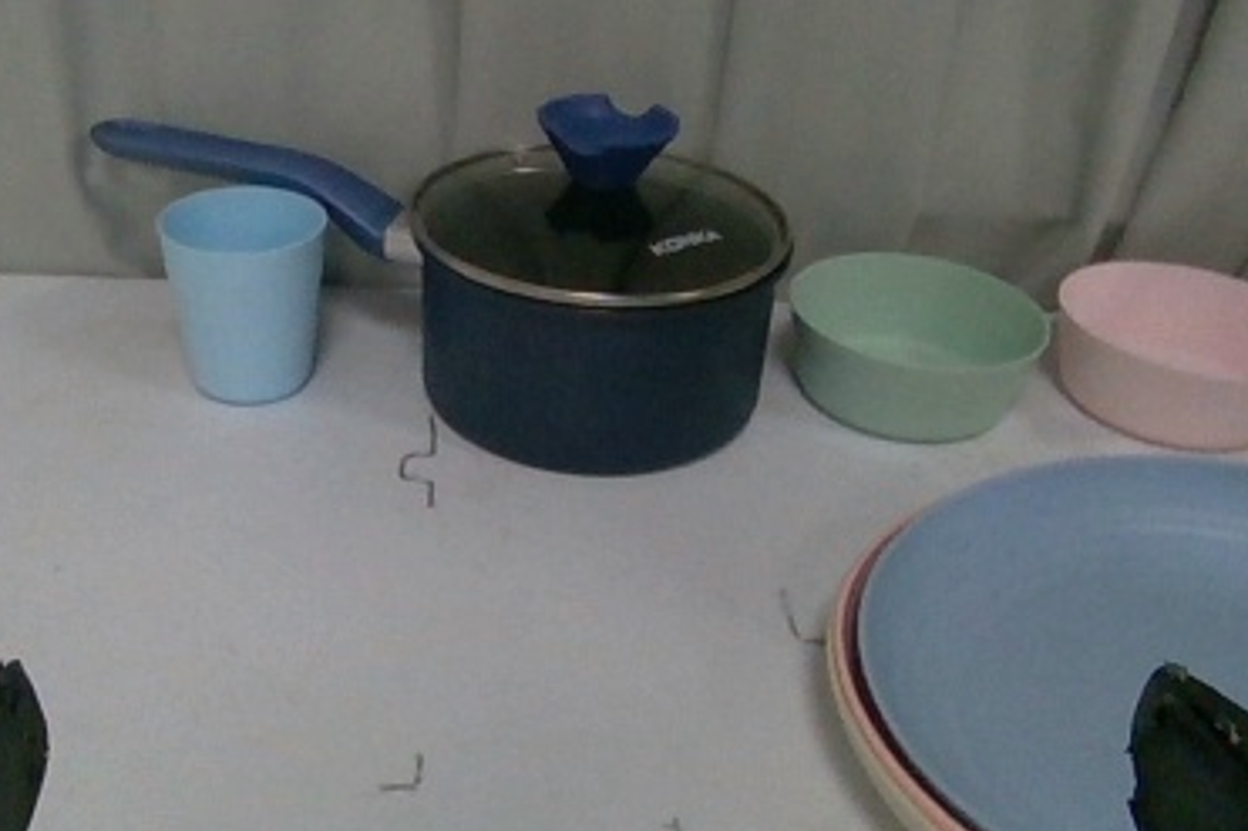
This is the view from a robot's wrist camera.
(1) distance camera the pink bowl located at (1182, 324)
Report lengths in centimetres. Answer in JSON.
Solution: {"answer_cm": 67.4}
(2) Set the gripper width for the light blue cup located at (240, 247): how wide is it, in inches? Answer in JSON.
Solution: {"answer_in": 2.5}
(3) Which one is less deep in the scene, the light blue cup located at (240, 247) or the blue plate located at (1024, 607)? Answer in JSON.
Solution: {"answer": "blue plate"}
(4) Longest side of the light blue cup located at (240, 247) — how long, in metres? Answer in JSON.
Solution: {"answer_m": 0.103}
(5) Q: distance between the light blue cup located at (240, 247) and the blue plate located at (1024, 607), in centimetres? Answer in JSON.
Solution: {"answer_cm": 37.3}
